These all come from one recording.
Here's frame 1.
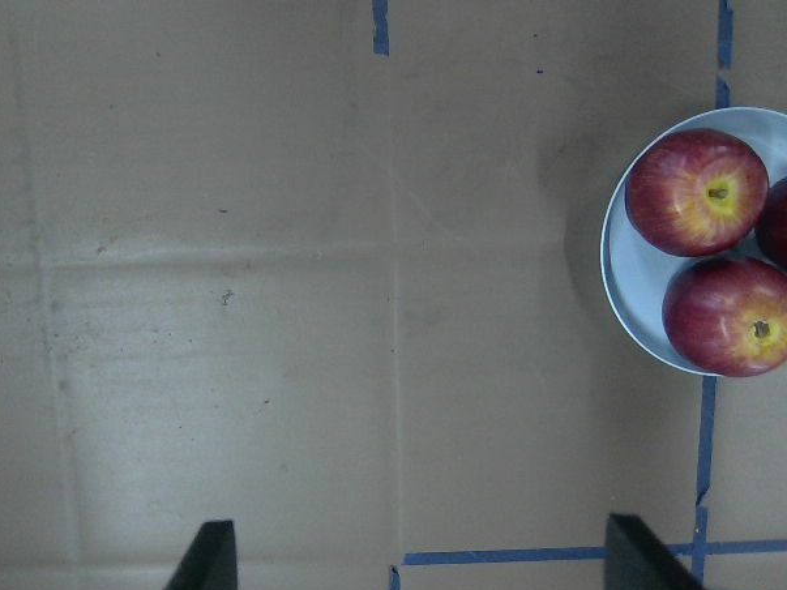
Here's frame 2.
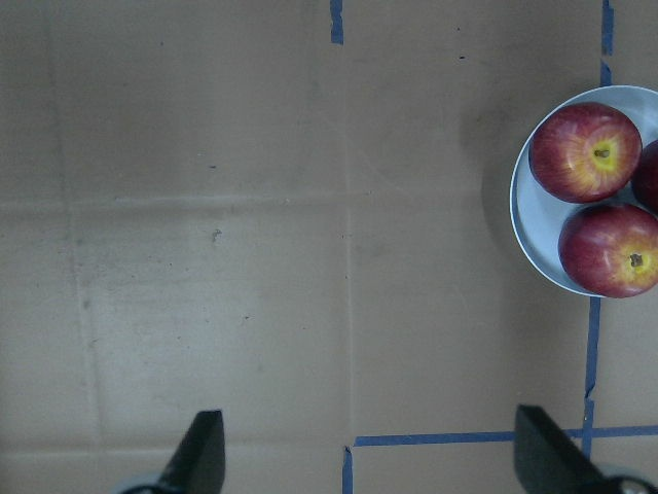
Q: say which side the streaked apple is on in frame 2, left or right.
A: Right.
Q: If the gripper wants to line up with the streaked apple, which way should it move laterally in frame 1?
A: Right.
